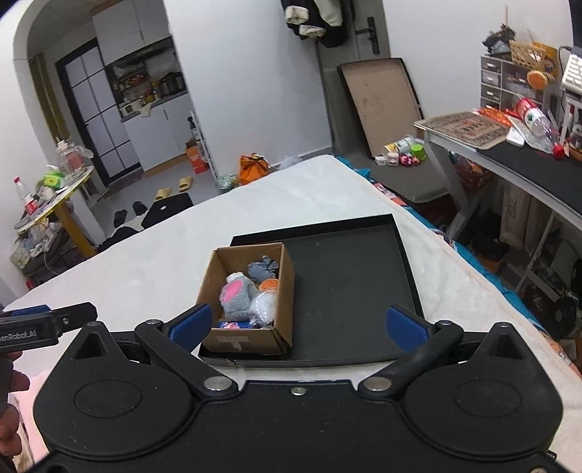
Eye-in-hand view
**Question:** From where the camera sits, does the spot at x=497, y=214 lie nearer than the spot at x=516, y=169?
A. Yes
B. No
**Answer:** B.

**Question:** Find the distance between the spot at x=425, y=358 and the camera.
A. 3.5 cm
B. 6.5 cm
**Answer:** B.

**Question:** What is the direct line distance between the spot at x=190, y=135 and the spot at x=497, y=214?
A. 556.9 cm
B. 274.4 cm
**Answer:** B.

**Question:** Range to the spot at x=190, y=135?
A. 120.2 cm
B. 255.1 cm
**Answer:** B.

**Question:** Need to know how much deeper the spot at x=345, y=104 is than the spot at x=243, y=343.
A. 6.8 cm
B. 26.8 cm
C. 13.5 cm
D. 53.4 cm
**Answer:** D.

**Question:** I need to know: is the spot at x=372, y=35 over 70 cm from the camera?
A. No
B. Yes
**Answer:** B.

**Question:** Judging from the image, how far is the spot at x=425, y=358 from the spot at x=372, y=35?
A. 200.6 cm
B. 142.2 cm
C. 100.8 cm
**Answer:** B.

